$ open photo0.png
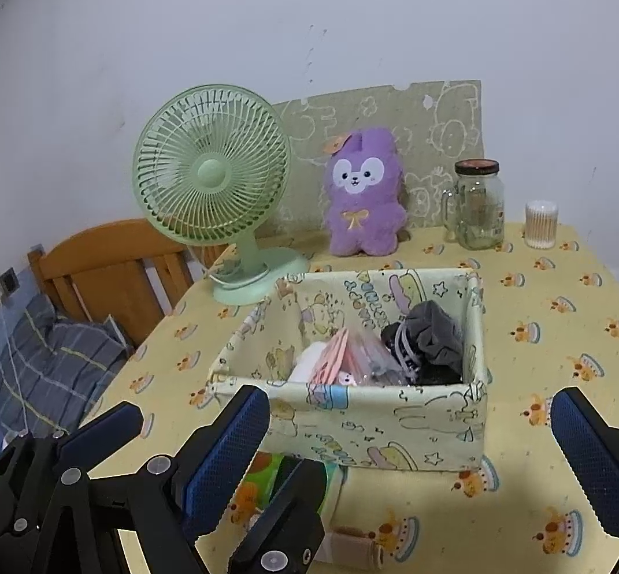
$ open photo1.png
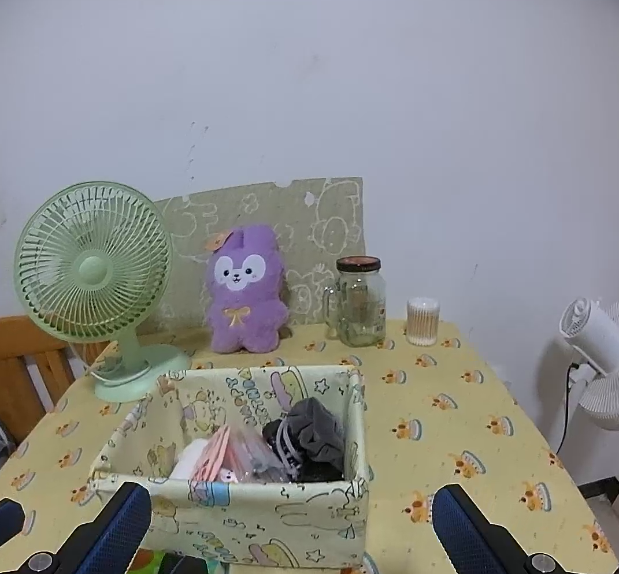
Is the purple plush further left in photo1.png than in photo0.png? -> yes
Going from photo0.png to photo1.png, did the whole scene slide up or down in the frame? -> down
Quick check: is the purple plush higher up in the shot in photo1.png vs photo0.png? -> no
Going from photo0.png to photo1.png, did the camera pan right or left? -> right
